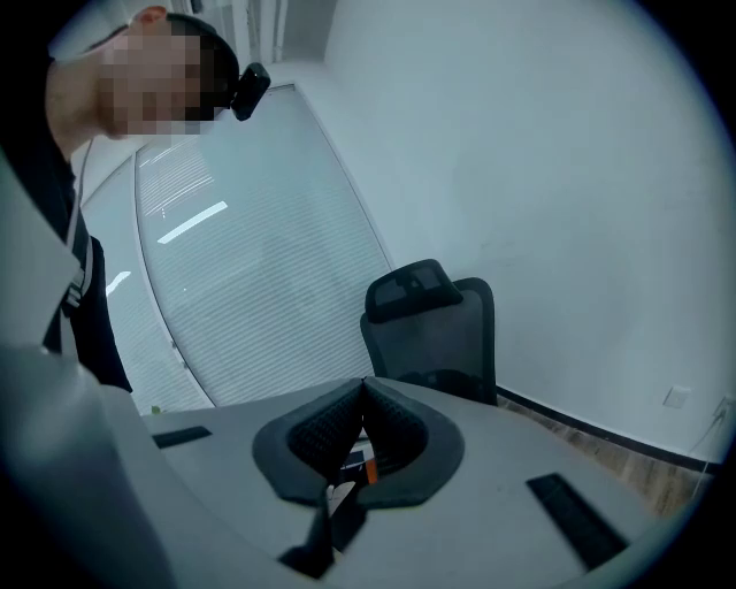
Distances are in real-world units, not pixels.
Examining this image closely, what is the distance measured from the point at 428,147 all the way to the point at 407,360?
0.911 m

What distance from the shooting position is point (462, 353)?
1.678 feet

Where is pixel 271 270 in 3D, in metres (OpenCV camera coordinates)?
(-0.401, -0.084, 0.684)

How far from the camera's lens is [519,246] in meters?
0.519

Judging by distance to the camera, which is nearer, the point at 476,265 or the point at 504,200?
the point at 504,200

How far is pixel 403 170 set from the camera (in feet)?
2.671

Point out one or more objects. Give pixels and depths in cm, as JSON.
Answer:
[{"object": "chair", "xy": [443, 334], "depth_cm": 56.1}]

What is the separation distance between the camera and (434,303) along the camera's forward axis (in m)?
0.577

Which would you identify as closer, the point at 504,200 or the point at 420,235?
the point at 504,200

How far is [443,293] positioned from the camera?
21.22 inches

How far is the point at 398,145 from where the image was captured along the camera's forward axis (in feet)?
2.444

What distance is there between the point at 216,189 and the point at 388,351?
1059mm

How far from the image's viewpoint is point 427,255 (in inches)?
35.94

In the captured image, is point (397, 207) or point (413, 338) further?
point (397, 207)

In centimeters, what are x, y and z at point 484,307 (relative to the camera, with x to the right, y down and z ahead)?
(38.2, 5.5, 49.9)

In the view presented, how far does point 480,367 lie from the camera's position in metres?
0.470

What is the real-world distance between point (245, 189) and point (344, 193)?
1.541 feet

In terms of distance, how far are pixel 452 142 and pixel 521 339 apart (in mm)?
916
